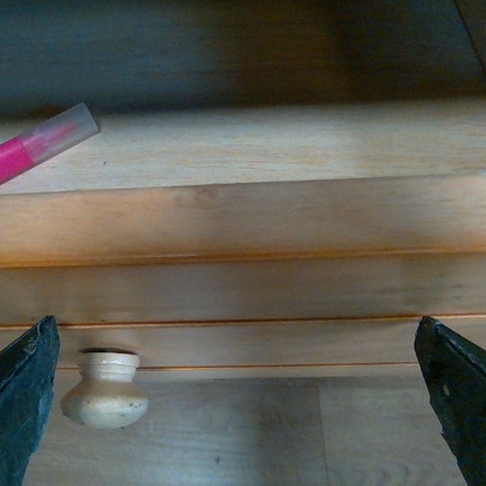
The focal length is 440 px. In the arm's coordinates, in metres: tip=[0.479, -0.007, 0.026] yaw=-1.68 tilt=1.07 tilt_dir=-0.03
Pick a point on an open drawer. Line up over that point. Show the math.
Open drawer: at (204, 224)
Spot straight below the gripper: (227, 326)
Gap right in the picture ≈ -0.001 m
Gap up in the picture ≈ 0.004 m
Picture right, in the arm's axes = (cos(yaw), sin(yaw)) = (cos(-1.68), sin(-1.68)) = (-0.109, -0.994)
Picture up, in the arm's axes = (-sin(yaw), cos(yaw)) = (0.994, -0.109)
Move = gap right · picture right + gap up · picture up = -0.001 · (-0.109, -0.994) + 0.004 · (0.994, -0.109) = (0.004, 0.001) m
Goal = tip + move = (0.479, -0.007) + (0.004, 0.001) = (0.483, -0.006) m
Distance to move = √(0.004² + 0.001²) = 0.004 m
Lined up already (within 0.02 m)? 0.004 < 0.02, so yes
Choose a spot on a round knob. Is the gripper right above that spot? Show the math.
Round knob: at (106, 391)
Spot straight below the gripper: (227, 326)
Gap right in the picture ≈ -0.031 m
Gap up in the picture ≈ -0.011 m
Picture right, in the arm's axes = (cos(yaw), sin(yaw)) = (cos(-1.68), sin(-1.68)) = (-0.109, -0.994)
Picture up, in the arm's axes = (-sin(yaw), cos(yaw)) = (0.994, -0.109)
Move = gap right · picture right + gap up · picture up = -0.031 · (-0.109, -0.994) + (-0.011) · (0.994, -0.109) = (-0.008, 0.032) m
Goal = tip + move = (0.479, -0.007) + (-0.008, 0.032) = (0.471, 0.025) m
Distance to move = √((-0.008)² + 0.032²) = 0.033 m
Lined up (within 0.02 m)? 0.033 ≥ 0.02, so no
